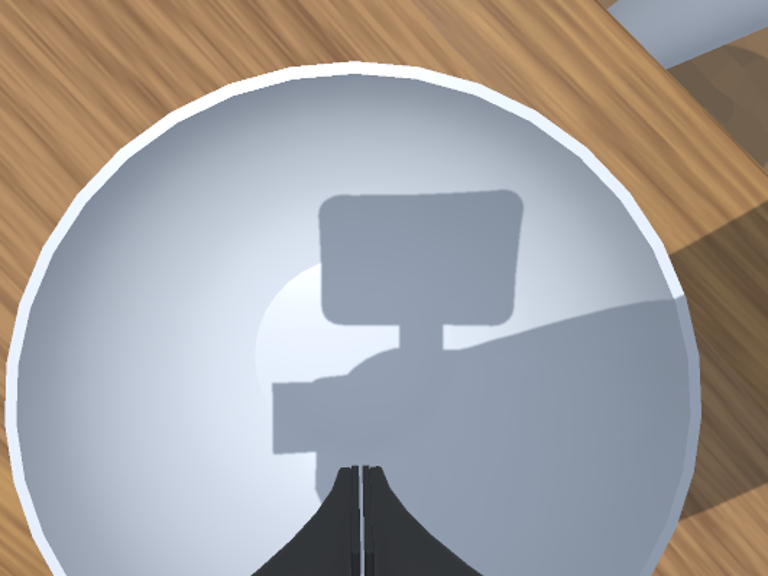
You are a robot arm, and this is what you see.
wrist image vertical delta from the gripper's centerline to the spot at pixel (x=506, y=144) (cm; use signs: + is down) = -6.8
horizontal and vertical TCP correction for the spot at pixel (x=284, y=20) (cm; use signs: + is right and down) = (-2.6, -11.5)
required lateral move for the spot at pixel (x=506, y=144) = right
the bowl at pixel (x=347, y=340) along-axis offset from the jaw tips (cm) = 13.1
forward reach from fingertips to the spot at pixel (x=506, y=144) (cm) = 8.3
